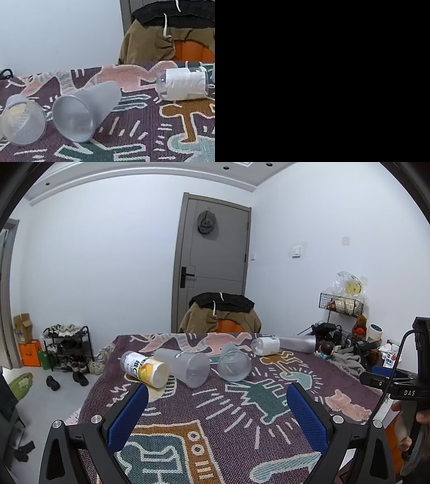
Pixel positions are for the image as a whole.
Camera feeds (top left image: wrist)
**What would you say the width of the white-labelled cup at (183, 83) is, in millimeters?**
66 millimeters

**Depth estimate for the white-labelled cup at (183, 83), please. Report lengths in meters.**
0.473 meters

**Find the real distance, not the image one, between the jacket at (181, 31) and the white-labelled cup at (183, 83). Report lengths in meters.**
0.729 meters

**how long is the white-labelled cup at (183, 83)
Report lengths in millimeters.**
106 millimeters

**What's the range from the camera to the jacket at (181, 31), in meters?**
1.103 meters

